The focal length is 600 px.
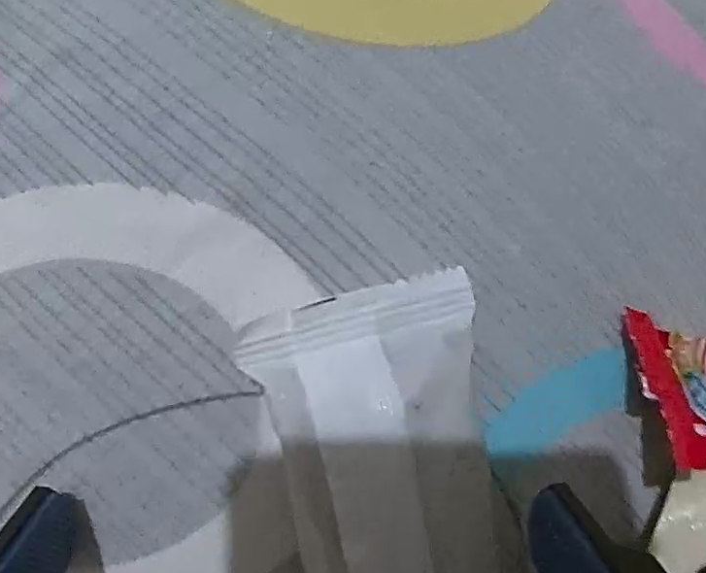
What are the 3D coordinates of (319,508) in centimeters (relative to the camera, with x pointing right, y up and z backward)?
(-0.6, -4.5, -11.4)

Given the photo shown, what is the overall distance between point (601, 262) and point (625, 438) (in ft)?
0.140

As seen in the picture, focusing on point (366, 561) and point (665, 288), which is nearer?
point (366, 561)

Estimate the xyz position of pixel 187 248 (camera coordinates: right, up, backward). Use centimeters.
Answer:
(-3.3, 0.8, -11.7)

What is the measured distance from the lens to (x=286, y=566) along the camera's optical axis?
114 millimetres

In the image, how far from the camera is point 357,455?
0.118 metres

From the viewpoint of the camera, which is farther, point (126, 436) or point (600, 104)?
point (600, 104)

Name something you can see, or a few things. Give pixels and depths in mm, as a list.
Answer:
- flat white plastic sachet (374,451): 119 mm

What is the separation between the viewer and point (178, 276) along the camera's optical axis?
0.116 meters

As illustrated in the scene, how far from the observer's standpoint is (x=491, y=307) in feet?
0.418

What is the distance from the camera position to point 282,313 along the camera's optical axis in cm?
11.9

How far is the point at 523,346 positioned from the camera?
0.420 feet

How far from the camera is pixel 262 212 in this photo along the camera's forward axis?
0.394 feet

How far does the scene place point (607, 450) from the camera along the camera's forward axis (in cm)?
13.0

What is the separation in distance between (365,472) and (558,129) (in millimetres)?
90

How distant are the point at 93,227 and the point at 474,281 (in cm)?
8.1

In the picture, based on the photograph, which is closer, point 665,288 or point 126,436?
point 126,436

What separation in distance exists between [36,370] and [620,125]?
0.147 metres
